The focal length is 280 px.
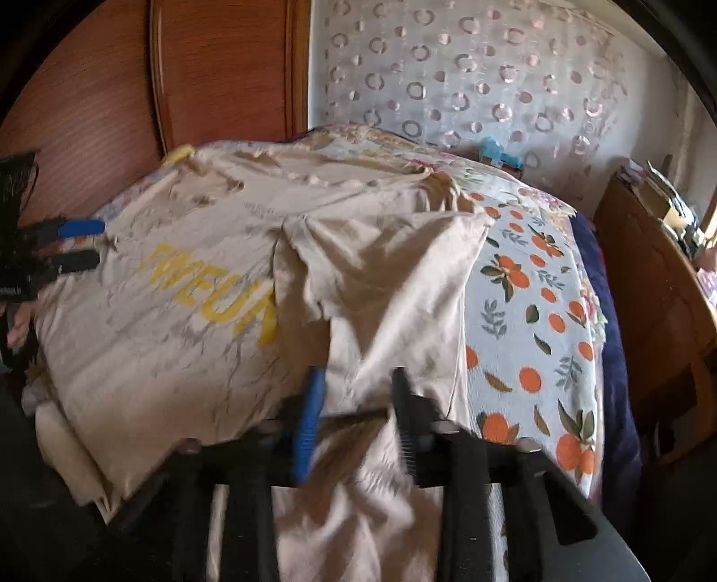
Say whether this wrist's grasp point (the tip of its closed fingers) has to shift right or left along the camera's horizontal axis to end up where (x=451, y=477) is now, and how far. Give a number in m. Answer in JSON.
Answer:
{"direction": "right", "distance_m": 0.022}

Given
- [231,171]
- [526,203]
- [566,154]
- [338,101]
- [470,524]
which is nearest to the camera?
[470,524]

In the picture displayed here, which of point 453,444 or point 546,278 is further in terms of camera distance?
point 546,278

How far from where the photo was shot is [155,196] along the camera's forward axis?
283 mm

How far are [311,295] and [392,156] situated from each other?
1096 millimetres

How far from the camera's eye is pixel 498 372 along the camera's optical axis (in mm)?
160

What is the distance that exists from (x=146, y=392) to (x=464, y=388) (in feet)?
0.62

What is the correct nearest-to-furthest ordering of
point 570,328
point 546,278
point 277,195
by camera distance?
point 570,328 < point 546,278 < point 277,195

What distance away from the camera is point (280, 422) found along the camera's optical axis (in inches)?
3.15

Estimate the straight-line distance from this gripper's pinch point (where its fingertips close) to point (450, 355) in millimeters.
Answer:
56

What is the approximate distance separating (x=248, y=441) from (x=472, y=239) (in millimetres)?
223

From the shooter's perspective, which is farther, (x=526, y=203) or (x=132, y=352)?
(x=526, y=203)

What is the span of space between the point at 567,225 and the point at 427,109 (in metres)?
1.26

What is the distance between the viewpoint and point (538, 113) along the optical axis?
1.17 meters

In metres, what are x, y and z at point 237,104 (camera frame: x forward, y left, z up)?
(0.802, 0.473, 0.774)

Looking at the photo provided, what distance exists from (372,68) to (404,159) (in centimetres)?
108.8

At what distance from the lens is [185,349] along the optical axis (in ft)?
0.49

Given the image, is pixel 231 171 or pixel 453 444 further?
pixel 231 171

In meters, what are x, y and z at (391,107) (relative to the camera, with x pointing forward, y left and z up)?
(1.599, -0.225, 1.376)

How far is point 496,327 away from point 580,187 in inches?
76.86

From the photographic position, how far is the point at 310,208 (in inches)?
9.90

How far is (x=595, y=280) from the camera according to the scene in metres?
0.66

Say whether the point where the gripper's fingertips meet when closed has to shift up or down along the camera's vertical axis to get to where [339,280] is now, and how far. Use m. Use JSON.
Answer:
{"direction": "up", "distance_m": 0.052}

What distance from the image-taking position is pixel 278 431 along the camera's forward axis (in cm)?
7.5

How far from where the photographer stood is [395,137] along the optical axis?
47.80 inches

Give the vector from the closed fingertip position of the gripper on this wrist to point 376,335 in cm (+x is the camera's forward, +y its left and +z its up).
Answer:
(1.5, -0.8, 2.0)

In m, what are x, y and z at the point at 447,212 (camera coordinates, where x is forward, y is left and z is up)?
(0.246, -0.084, 0.086)
